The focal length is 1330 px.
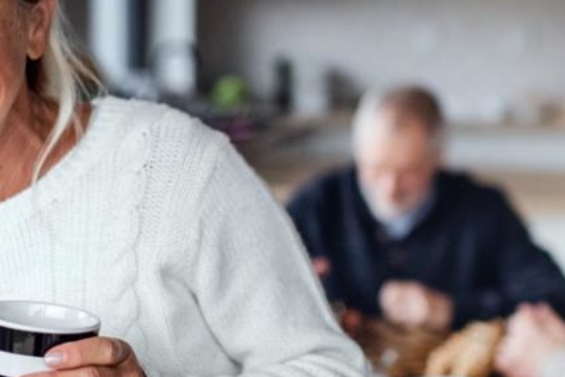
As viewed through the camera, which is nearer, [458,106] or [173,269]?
[173,269]

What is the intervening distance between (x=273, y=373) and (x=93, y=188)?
26 cm

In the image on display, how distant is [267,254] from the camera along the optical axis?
1363mm

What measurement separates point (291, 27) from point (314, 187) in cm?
351

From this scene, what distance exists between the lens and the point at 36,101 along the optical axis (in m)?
1.44

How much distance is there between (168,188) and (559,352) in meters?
1.18

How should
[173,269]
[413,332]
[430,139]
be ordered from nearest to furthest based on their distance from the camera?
[173,269] → [413,332] → [430,139]

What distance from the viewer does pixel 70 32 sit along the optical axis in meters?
1.47

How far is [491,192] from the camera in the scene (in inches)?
125

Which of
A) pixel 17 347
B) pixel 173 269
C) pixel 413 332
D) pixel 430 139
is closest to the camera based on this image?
pixel 17 347

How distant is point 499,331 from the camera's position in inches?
94.6

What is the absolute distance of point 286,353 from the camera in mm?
1354

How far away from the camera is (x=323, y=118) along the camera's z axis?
20.2 feet

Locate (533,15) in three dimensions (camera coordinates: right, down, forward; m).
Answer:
(1.17, -0.81, 6.43)

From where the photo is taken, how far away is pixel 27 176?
1.39 metres

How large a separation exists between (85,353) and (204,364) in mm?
315

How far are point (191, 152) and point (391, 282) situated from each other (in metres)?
1.68

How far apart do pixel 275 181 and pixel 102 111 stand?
13.7ft

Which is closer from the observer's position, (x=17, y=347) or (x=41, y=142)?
(x=17, y=347)

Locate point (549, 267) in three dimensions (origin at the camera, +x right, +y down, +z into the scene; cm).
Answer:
(57, 17, 296)

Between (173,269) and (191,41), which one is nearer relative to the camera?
(173,269)

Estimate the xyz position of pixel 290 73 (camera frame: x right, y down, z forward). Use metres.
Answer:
(0.04, -0.56, 6.50)

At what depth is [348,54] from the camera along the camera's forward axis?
6570 millimetres
